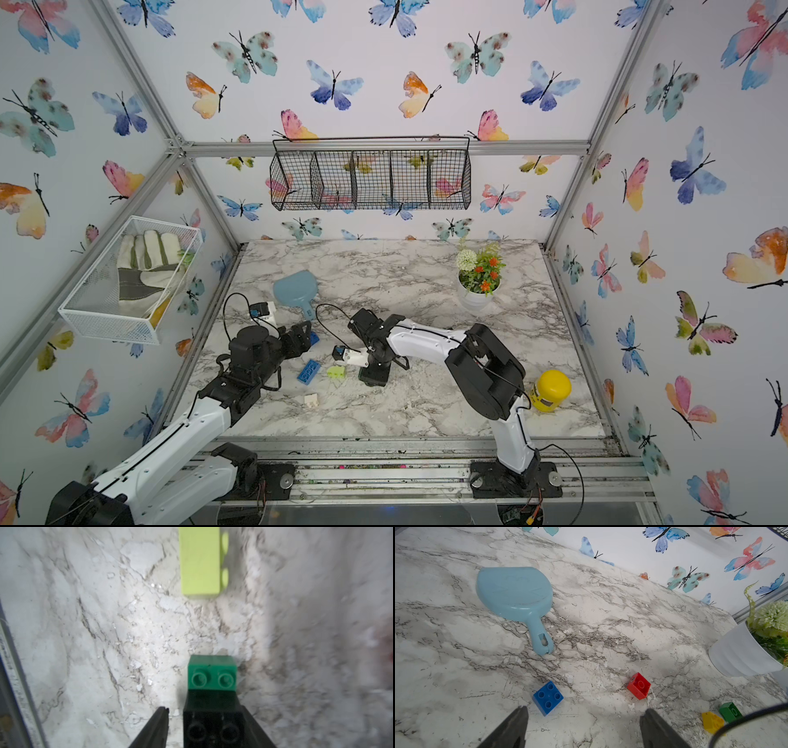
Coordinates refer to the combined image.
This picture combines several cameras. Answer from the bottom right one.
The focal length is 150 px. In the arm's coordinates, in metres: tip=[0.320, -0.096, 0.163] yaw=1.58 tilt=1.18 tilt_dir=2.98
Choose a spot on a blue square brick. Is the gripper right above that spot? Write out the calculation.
Blue square brick: pixel (548, 698)
Going straight down, the gripper lands at: (540, 739)
Offset right in the image ≈ -0.002 m
Offset up in the image ≈ 0.044 m
Image right, in the arm's axes = (cos(yaw), sin(yaw)) = (cos(1.58), sin(1.58)) = (-0.009, 1.000)
Image up, in the arm's axes = (-sin(yaw), cos(yaw)) = (-1.000, -0.009)
Move = offset right × image right + offset up × image up = -0.002 × (-0.009, 1.000) + 0.044 × (-1.000, -0.009) = (-0.044, -0.002) m
Target = tip + move = (0.320, -0.096) + (-0.044, -0.002) = (0.276, -0.098) m
Length of the move = √((-0.044)² + (-0.002)²) = 0.044 m
Lined up (within 0.02 m)? 0.044 ≥ 0.02, so no
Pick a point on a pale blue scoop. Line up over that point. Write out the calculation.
Pale blue scoop: pixel (516, 594)
Going straight down, the gripper lands at: (540, 739)
Offset right in the image ≈ -0.085 m
Offset up in the image ≈ 0.203 m
Image right, in the arm's axes = (cos(yaw), sin(yaw)) = (cos(1.58), sin(1.58)) = (-0.009, 1.000)
Image up, in the arm's axes = (-sin(yaw), cos(yaw)) = (-1.000, -0.009)
Move = offset right × image right + offset up × image up = -0.085 × (-0.009, 1.000) + 0.203 × (-1.000, -0.009) = (-0.202, -0.087) m
Target = tip + move = (0.320, -0.096) + (-0.202, -0.087) = (0.118, -0.183) m
Length of the move = √((-0.202)² + (-0.087)²) = 0.220 m
Lined up already (within 0.02 m)? 0.220 ≥ 0.02, so no
